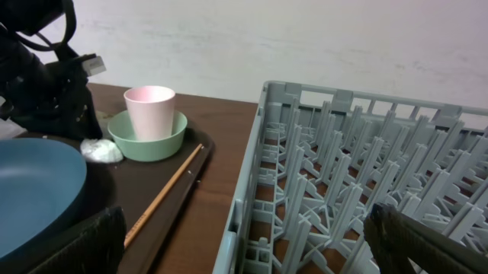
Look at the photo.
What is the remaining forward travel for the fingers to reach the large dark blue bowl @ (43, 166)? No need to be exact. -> 21 centimetres
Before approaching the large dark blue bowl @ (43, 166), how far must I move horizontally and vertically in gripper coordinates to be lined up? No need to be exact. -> left by 27 centimetres; down by 10 centimetres
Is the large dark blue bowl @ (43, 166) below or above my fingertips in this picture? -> above
